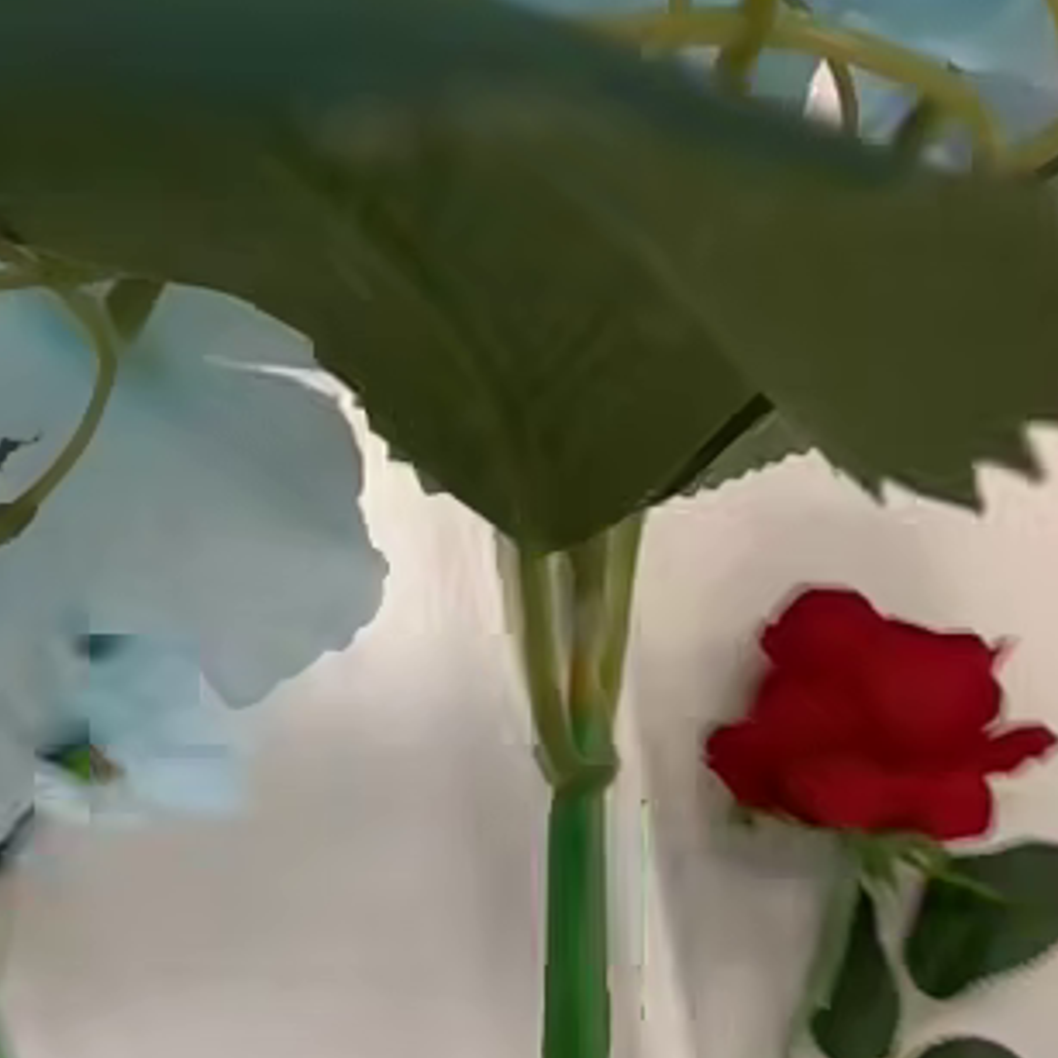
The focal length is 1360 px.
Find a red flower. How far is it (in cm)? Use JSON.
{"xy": [842, 711], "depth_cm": 35.2}
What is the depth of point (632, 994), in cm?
37.5
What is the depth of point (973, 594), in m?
0.43
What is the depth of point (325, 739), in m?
0.36
